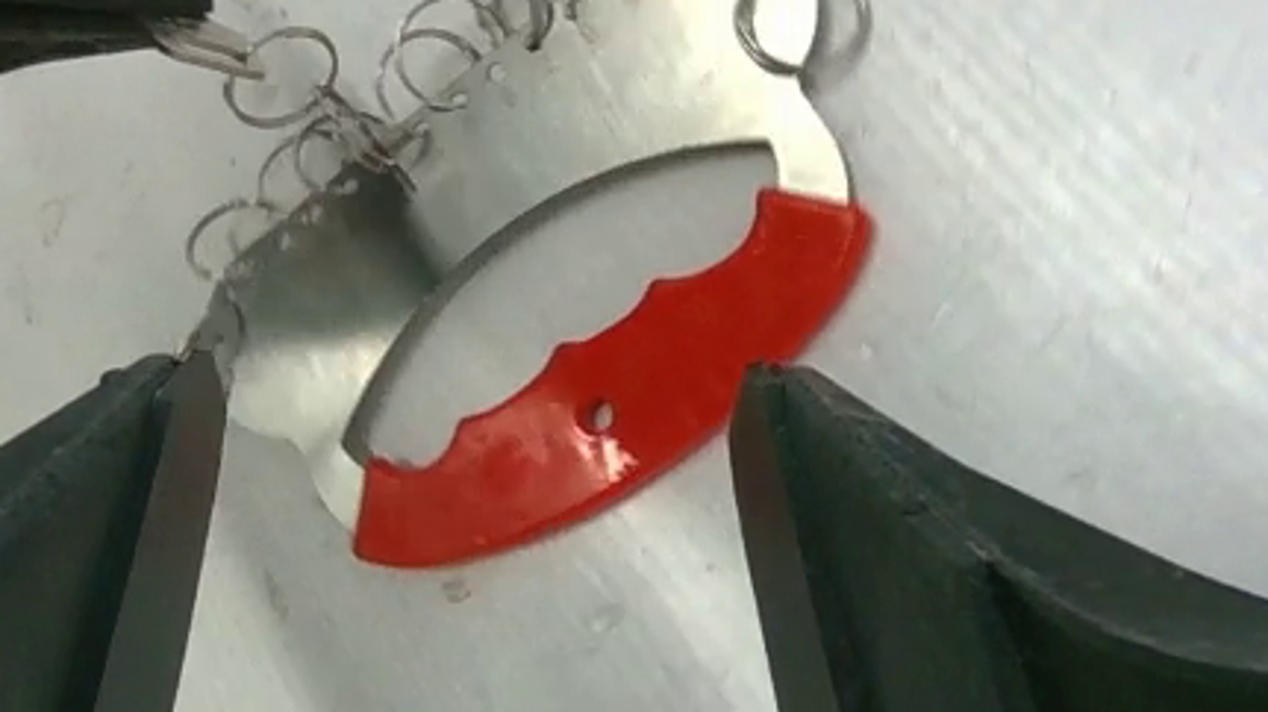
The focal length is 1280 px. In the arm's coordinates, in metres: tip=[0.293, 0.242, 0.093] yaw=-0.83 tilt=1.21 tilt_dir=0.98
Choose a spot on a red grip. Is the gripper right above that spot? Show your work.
Red grip: at (528, 472)
Spot straight below the gripper: (741, 457)
Offset right in the image ≈ -0.042 m
Offset up in the image ≈ -0.001 m
Image right, in the arm's axes = (cos(yaw), sin(yaw)) = (cos(-0.83), sin(-0.83)) = (0.675, -0.738)
Image up, in the arm's axes = (-sin(yaw), cos(yaw)) = (0.738, 0.675)
Move = offset right × image right + offset up × image up = -0.042 × (0.675, -0.738) + (-0.001) × (0.738, 0.675) = (-0.029, 0.030) m
Goal = tip + move = (0.293, 0.242) + (-0.029, 0.030) = (0.264, 0.272) m
Length of the move = √((-0.029)² + 0.030²) = 0.042 m
Lined up (within 0.02 m)? 0.042 ≥ 0.02, so no
